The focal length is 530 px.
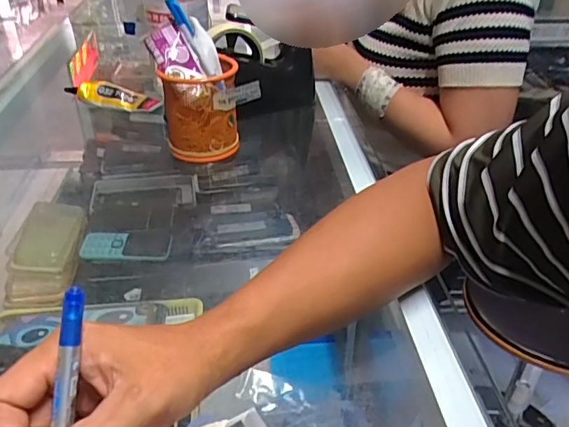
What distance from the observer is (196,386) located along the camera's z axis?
289 mm

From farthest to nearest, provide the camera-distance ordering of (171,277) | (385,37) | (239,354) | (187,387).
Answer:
1. (171,277)
2. (385,37)
3. (239,354)
4. (187,387)

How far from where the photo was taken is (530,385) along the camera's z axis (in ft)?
4.114

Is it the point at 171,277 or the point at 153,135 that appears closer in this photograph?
the point at 171,277

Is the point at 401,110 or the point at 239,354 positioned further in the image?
the point at 401,110

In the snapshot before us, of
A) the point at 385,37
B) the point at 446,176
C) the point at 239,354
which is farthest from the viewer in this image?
the point at 385,37

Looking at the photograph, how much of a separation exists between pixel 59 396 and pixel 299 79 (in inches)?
20.40

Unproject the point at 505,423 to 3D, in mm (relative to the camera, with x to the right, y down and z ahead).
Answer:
(542, 516, 1298)

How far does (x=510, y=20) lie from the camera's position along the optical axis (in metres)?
0.596

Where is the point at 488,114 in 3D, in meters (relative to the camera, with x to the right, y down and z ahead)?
(0.255, -0.124, 0.664)

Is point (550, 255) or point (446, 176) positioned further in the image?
point (446, 176)

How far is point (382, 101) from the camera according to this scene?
715mm

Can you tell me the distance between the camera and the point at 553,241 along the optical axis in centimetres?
33.6

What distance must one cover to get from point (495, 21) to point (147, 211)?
0.582 meters

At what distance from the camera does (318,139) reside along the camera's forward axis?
79.0cm

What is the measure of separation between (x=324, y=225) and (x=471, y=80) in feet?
1.147

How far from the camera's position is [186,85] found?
52.8 centimetres

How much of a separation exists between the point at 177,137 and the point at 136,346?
0.337m

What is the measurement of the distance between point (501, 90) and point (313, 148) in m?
0.273

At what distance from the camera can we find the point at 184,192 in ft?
2.971

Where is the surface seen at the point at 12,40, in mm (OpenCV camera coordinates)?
(-1231, -783, 2395)

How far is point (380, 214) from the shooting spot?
388 mm

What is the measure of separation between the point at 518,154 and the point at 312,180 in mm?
541
